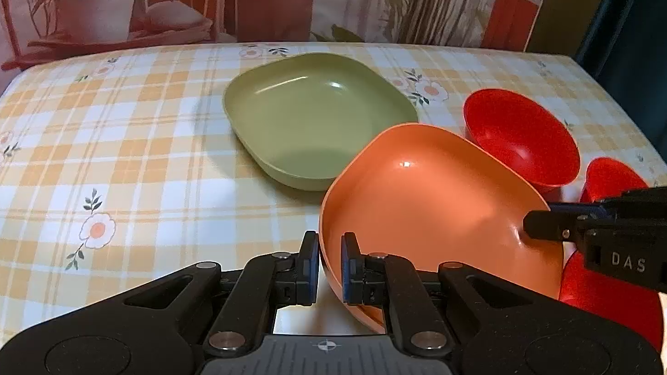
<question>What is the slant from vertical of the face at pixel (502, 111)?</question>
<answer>Approx. 29 degrees</answer>
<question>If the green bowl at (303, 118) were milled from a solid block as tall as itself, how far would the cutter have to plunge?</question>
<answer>Approx. 3 centimeters</answer>
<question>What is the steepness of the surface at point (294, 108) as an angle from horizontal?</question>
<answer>Approx. 10 degrees</answer>
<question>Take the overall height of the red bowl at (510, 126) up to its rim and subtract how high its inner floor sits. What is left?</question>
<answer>Approx. 4 centimeters</answer>
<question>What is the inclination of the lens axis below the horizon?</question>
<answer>Approx. 51 degrees</answer>
